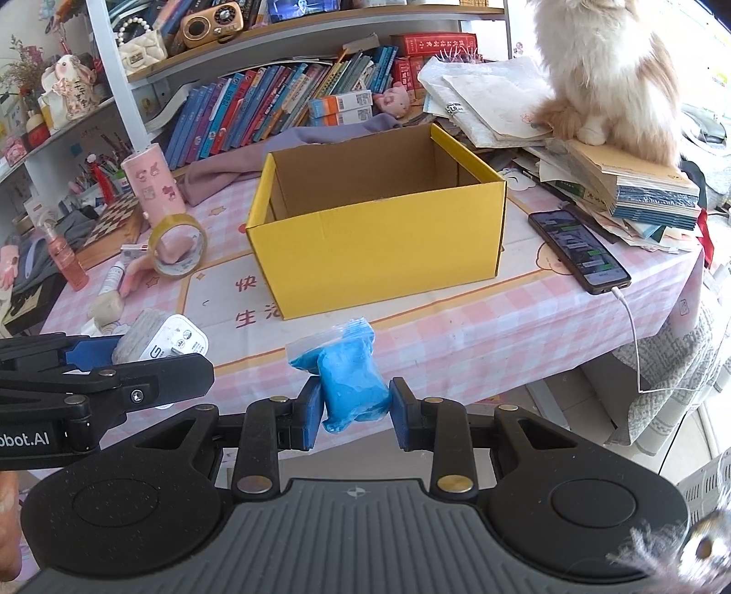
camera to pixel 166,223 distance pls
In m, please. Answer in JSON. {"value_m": 0.415}
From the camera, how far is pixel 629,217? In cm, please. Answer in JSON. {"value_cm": 34.3}
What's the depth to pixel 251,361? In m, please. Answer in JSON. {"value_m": 0.326}
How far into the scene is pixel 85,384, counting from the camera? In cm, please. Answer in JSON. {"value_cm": 8.0}
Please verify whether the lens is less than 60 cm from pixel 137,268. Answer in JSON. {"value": true}
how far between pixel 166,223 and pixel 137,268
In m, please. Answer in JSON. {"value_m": 0.085}
